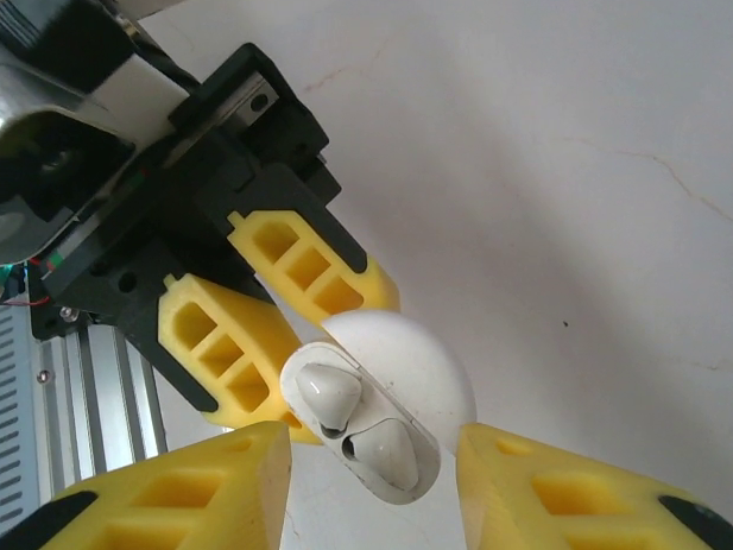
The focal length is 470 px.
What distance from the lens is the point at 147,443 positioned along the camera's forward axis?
32.4 centimetres

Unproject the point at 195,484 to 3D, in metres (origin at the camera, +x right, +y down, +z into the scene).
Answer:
(-0.026, 0.032, 0.070)

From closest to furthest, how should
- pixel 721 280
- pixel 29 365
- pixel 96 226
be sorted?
1. pixel 96 226
2. pixel 721 280
3. pixel 29 365

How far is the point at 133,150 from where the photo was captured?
0.135 meters

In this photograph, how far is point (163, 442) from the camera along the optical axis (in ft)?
1.065

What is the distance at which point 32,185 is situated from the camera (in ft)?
0.289

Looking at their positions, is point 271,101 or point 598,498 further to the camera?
point 271,101

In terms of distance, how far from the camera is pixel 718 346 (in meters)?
0.288

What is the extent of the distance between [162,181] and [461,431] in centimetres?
10.3

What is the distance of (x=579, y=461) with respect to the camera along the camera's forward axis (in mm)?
72

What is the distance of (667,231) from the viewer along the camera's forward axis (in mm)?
323

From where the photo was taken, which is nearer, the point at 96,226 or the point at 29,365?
the point at 96,226

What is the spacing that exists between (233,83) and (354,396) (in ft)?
0.314

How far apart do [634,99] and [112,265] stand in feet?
1.301

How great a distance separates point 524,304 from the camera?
12.54 inches

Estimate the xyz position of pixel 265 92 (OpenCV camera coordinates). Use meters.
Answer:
(-0.031, -0.056, 0.141)

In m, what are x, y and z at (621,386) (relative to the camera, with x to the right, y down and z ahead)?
(0.159, 0.070, 0.288)

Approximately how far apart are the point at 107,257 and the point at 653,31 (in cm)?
45.8

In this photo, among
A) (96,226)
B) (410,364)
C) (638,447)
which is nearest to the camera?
(410,364)

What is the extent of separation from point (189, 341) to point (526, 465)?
9.5 centimetres

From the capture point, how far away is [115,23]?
0.088 meters

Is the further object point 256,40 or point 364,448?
point 256,40

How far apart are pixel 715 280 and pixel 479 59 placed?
257mm
